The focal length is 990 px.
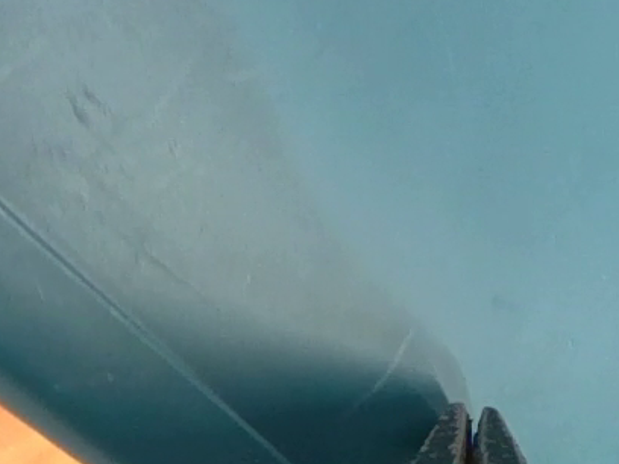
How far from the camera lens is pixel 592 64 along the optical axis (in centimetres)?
15.6

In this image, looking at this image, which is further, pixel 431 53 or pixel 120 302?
pixel 431 53

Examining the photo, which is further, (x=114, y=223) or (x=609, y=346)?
(x=609, y=346)

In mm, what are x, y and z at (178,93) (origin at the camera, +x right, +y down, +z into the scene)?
(-14, -16, 120)

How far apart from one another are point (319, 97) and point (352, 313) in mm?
30

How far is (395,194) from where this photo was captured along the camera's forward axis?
14.0 centimetres

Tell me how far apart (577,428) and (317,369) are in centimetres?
6.0

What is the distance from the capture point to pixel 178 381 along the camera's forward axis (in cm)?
12.4

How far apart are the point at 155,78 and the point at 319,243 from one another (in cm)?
3.1

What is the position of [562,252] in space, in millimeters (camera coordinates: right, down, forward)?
(42, 3, 160)

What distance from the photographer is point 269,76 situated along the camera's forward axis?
0.126m

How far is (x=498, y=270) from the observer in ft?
0.503

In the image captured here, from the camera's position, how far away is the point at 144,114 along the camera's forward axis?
118 mm

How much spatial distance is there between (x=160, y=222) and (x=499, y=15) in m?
0.060

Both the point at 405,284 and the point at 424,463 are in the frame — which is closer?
the point at 424,463

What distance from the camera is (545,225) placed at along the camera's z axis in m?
0.157

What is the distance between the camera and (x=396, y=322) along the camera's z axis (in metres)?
0.144
